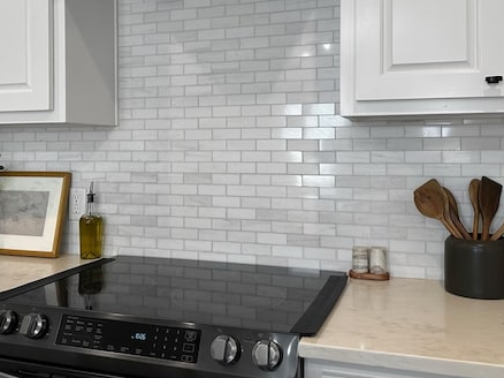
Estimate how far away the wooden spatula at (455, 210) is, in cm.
185.2
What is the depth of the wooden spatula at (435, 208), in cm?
185.0
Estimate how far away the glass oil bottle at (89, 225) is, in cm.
232.8
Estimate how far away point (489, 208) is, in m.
1.79
